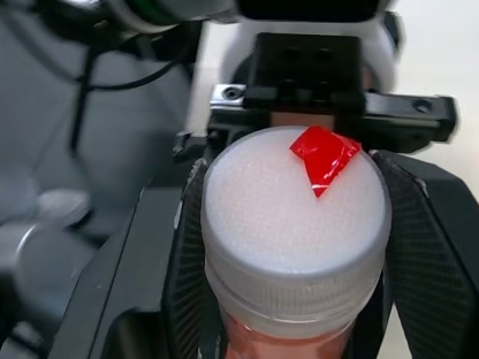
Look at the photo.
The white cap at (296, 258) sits 76mm from the camera.
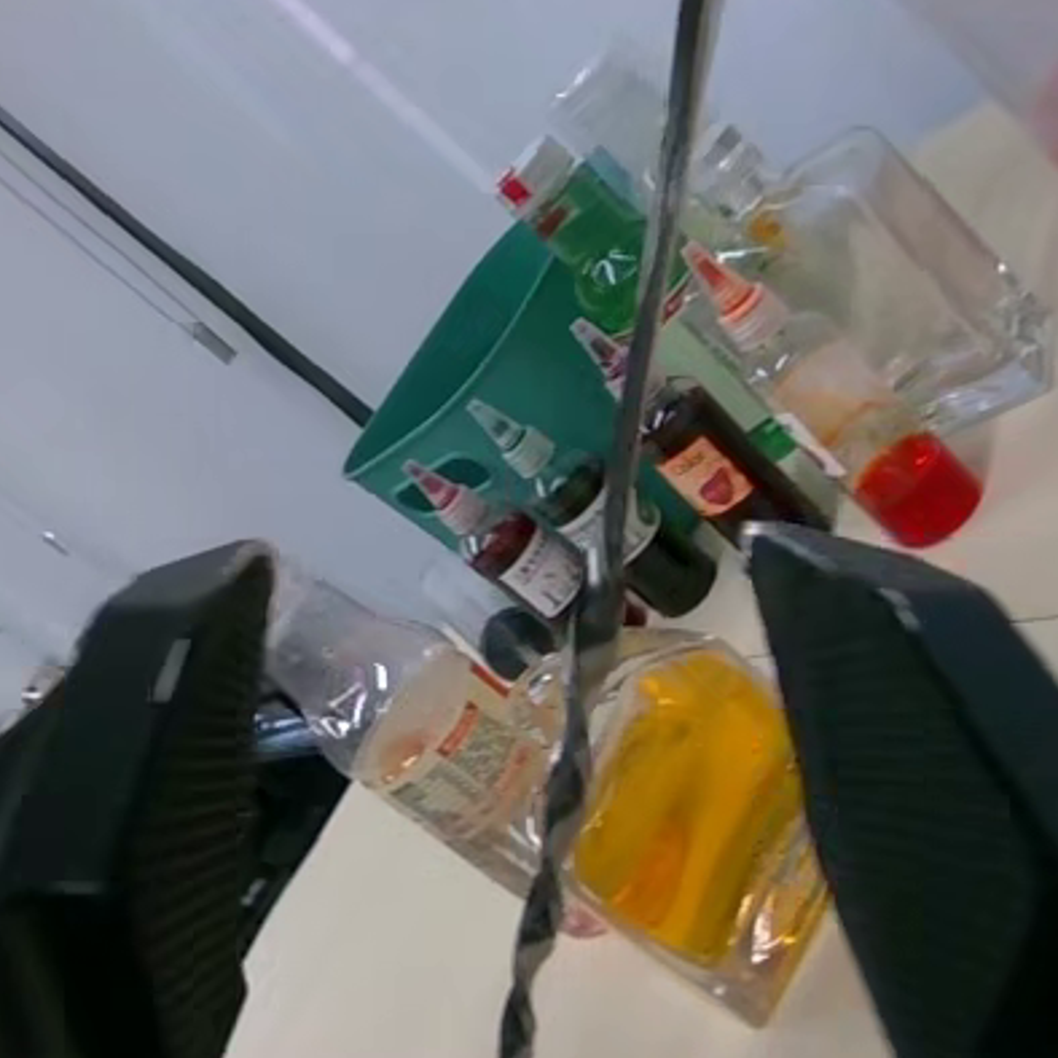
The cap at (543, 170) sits 512mm from the camera.
